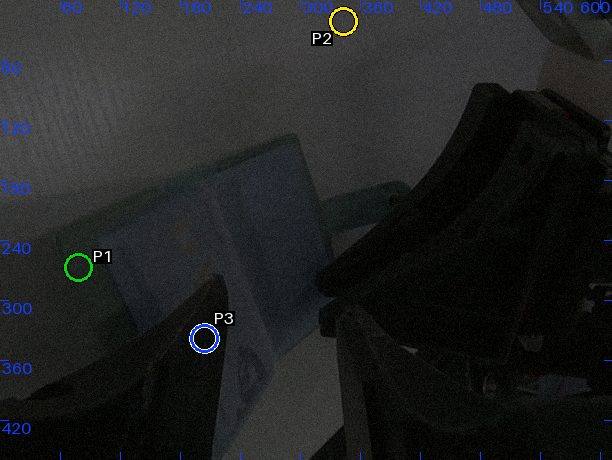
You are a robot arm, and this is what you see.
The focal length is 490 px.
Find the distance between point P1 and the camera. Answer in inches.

Roughly 6.7 in from the viewpoint.

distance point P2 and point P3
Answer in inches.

9.8 in or so.

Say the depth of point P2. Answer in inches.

11.9 in from the camera.

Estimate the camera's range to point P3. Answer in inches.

4.3 in, roughly.

